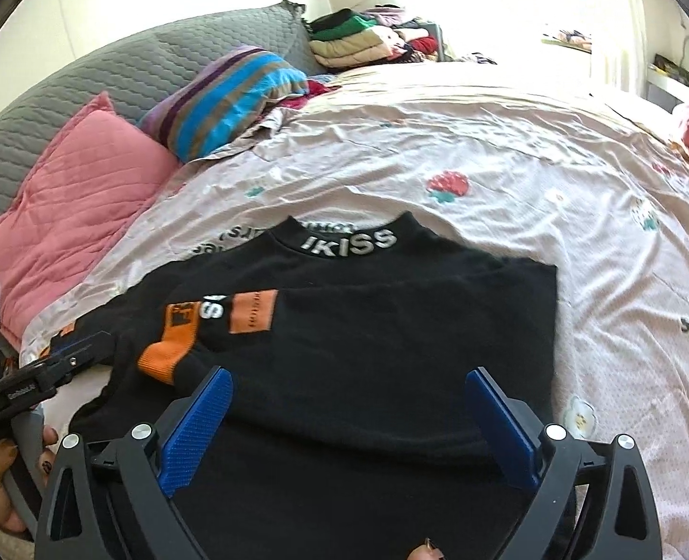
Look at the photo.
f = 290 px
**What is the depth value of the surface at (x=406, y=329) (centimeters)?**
21.1cm

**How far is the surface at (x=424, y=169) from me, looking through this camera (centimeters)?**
37.9cm

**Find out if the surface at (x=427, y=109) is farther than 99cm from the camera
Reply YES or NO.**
NO

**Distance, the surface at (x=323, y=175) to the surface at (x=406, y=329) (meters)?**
0.298m

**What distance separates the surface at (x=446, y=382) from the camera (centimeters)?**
17.5cm

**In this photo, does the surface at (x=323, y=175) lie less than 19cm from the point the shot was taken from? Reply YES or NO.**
NO

